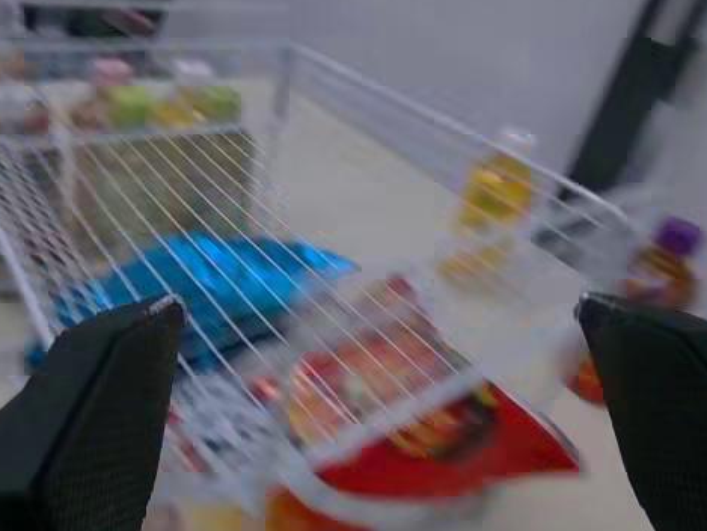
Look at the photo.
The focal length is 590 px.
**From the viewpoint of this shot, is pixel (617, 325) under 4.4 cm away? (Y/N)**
N

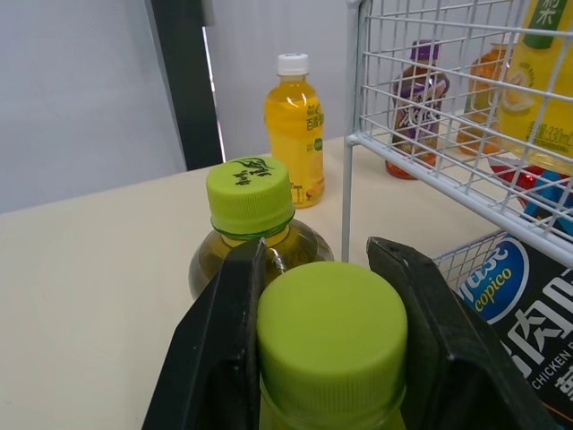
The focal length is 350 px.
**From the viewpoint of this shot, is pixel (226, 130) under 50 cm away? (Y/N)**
N

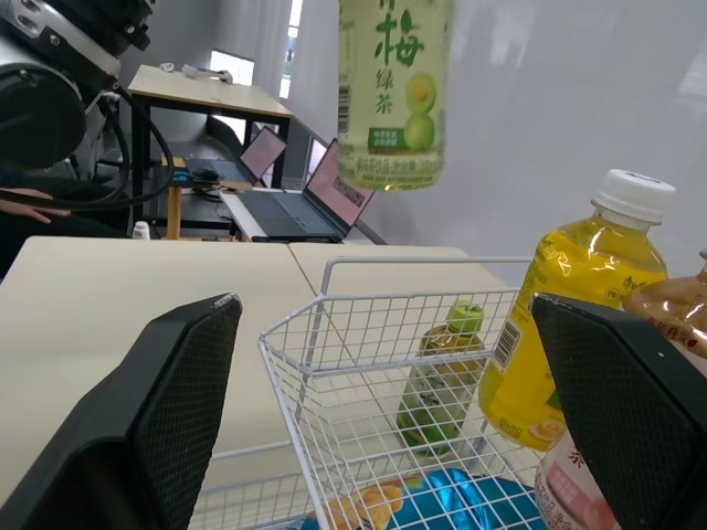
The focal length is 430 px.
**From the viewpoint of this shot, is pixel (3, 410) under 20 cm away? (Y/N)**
N

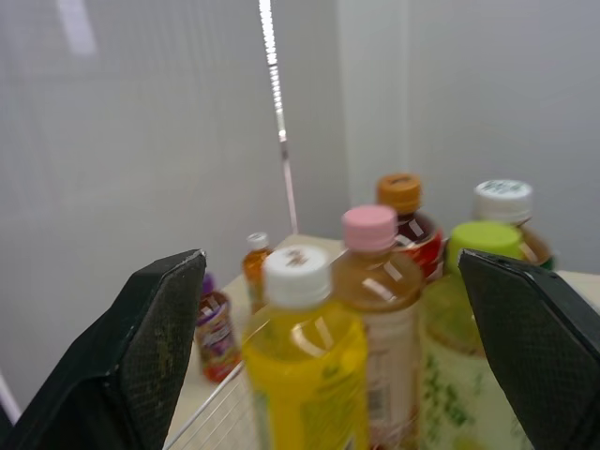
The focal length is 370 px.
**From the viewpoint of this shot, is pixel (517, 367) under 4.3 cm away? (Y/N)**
N

